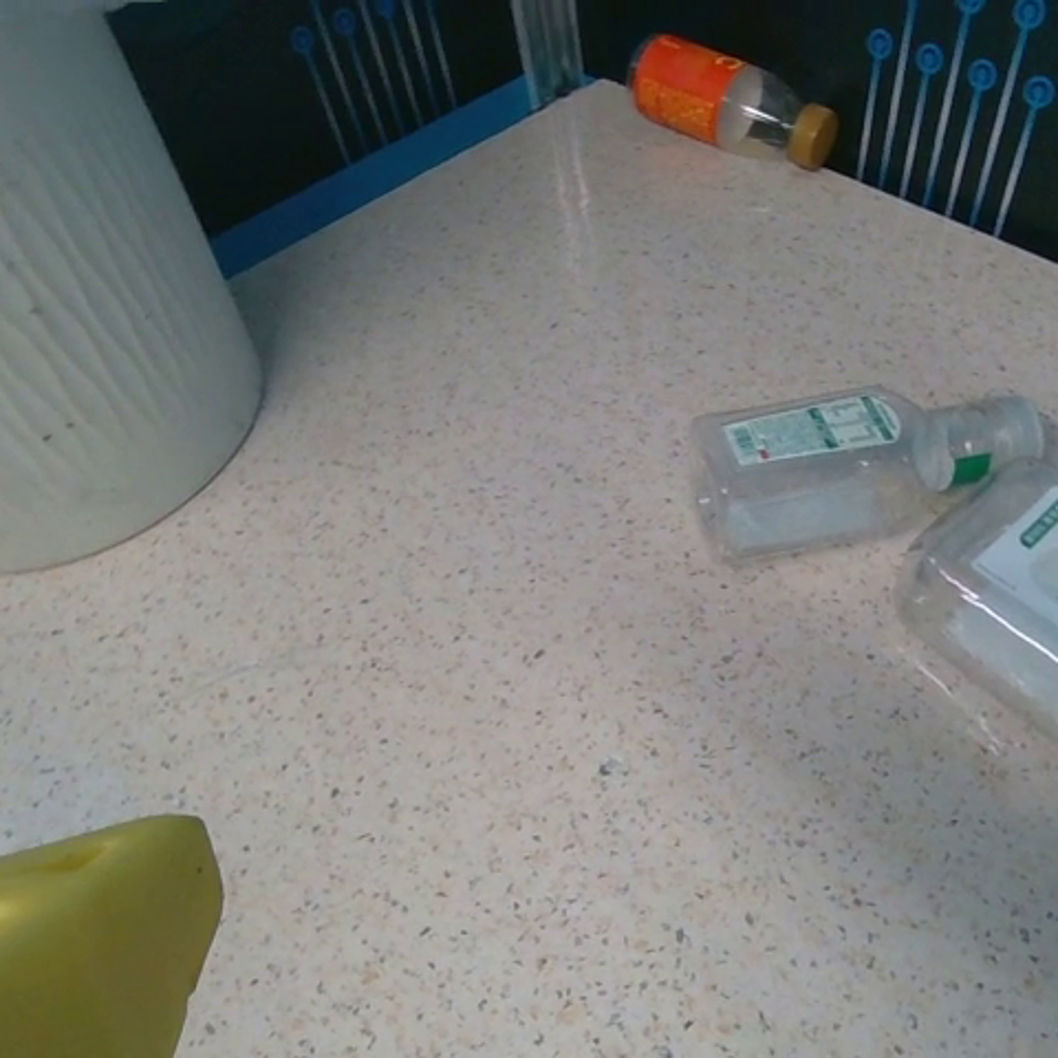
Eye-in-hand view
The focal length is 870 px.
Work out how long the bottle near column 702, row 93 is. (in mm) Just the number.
160
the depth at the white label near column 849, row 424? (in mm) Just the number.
384
